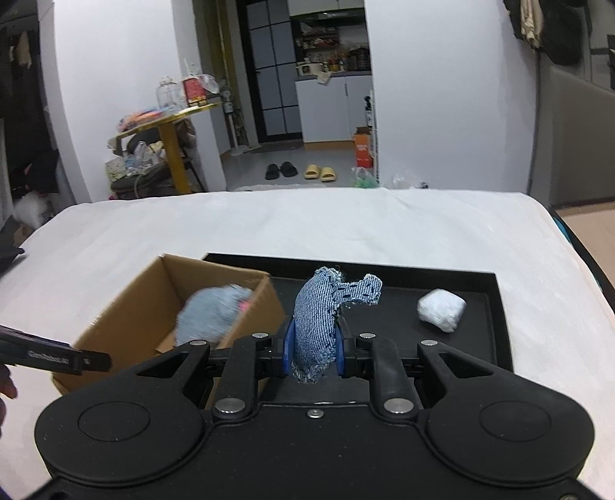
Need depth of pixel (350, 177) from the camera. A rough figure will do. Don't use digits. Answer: One hundred seventy-nine centimetres.
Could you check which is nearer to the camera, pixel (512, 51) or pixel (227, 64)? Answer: Pixel (512, 51).
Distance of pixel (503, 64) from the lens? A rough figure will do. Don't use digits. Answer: Eighty-eight centimetres.
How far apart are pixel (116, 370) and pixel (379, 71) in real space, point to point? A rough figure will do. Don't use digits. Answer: One hundred thirty-seven centimetres.
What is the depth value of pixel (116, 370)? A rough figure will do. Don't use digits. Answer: Twenty-one centimetres.
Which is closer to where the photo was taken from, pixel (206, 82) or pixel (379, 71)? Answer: Pixel (206, 82).
